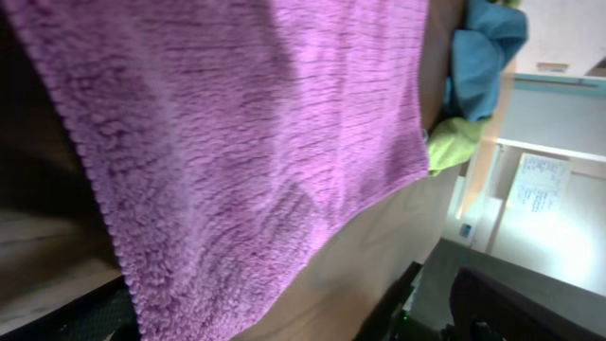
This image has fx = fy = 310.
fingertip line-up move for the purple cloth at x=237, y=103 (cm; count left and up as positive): [2.7, 4.2]
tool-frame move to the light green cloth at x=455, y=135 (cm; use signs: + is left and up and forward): [-21.0, -7.1, 33.5]
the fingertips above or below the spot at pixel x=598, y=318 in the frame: above
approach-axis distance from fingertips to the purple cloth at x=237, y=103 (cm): 5.4
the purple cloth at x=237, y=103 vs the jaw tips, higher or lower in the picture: higher
